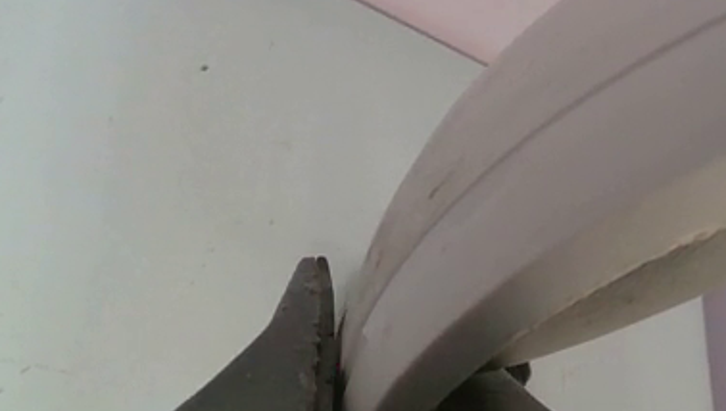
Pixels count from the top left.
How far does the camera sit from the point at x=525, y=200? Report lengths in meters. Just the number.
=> 0.074
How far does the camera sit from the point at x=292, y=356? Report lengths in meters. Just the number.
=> 0.099
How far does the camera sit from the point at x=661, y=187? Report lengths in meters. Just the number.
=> 0.063
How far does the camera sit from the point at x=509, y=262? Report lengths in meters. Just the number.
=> 0.072
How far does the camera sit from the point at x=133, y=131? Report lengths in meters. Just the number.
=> 0.614
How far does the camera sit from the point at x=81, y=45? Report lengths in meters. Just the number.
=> 0.611
